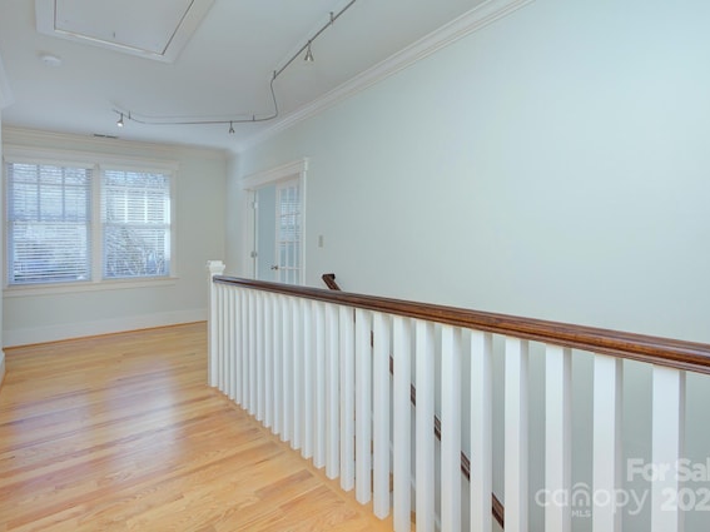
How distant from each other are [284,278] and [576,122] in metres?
3.38

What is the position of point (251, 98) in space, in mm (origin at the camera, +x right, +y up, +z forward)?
(-972, 1571, 3543)

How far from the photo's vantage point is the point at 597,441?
92cm

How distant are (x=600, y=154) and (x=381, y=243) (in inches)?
61.5

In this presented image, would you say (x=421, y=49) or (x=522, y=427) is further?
(x=421, y=49)

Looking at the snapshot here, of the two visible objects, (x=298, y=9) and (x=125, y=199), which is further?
(x=125, y=199)

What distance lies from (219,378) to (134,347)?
6.39 feet

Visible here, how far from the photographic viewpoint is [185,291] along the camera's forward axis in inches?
222

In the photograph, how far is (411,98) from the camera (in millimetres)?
2687

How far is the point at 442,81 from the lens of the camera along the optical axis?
246 centimetres

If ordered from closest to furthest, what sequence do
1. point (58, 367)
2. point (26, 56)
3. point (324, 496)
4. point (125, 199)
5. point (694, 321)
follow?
point (694, 321)
point (324, 496)
point (26, 56)
point (58, 367)
point (125, 199)

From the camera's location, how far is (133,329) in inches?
203

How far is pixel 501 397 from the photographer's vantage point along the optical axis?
84.7 inches

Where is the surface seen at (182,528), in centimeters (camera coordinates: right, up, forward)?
(-73, -110, 159)

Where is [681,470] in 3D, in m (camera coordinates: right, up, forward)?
(0.69, -0.43, 0.79)

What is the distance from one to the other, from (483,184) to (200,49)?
7.05ft

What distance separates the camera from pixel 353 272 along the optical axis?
3227mm

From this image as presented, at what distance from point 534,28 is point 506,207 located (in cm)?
94

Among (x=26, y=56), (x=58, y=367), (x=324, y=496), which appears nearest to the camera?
(x=324, y=496)

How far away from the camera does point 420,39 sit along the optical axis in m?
2.50

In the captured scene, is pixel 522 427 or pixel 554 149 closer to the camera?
pixel 522 427

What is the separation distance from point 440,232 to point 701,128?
133 cm

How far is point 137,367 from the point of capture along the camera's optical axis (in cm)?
365
